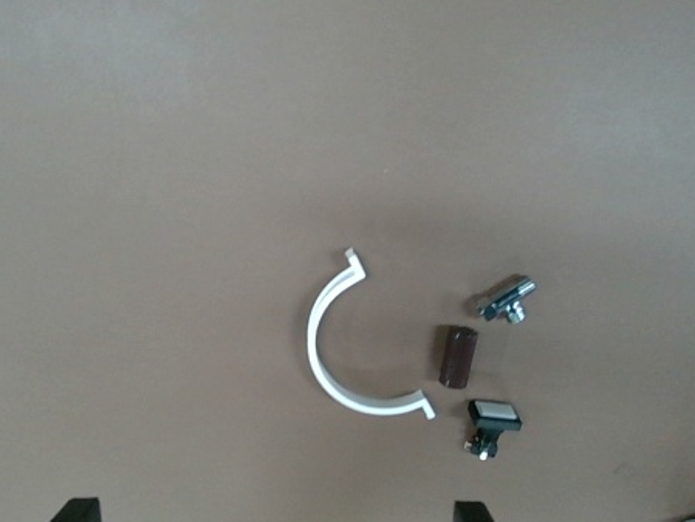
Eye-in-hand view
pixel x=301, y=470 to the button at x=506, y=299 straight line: 29.1 centimetres
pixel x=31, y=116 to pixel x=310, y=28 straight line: 26.9 centimetres
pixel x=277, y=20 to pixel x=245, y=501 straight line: 50.2 centimetres
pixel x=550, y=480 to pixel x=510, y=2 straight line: 51.1 centimetres
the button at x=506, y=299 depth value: 61.2 centimetres
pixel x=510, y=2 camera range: 56.8 centimetres
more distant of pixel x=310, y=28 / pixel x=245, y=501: Pixel x=245, y=501
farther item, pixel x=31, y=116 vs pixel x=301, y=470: Pixel x=301, y=470
